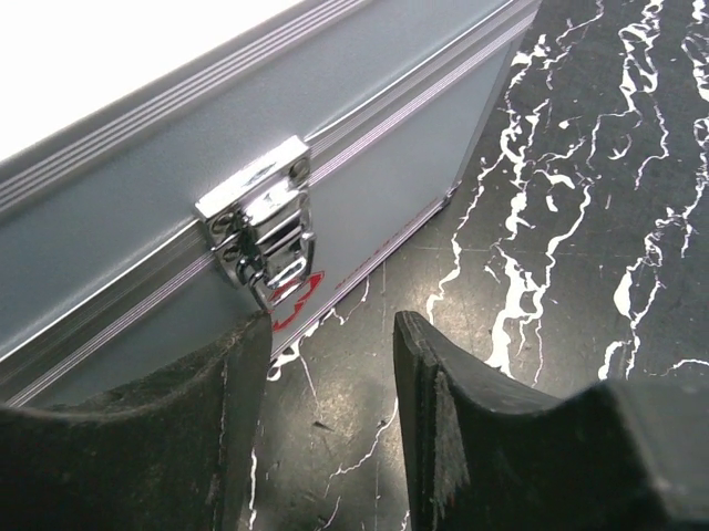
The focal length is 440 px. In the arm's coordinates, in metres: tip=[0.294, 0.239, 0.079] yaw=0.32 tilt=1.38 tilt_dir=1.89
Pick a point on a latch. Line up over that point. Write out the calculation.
Latch: pixel (255, 215)
Spot straight below the gripper: (331, 369)
Error right in the picture ≈ -0.016 m
Error up in the picture ≈ -0.001 m
Picture right, in the arm's axes = (cos(yaw), sin(yaw)) = (cos(0.32), sin(0.32)) = (0.949, 0.315)
Picture up, in the arm's axes = (-sin(yaw), cos(yaw)) = (-0.315, 0.949)
Move = error right × picture right + error up × picture up = -0.016 × (0.949, 0.315) + (-0.001) × (-0.315, 0.949) = (-0.015, -0.006) m
Target = tip + move = (0.294, 0.239) + (-0.015, -0.006) = (0.279, 0.233) m
Distance to move = √((-0.015)² + (-0.006)²) = 0.016 m
Already lined up (within 0.02 m)? 0.016 < 0.02, so yes
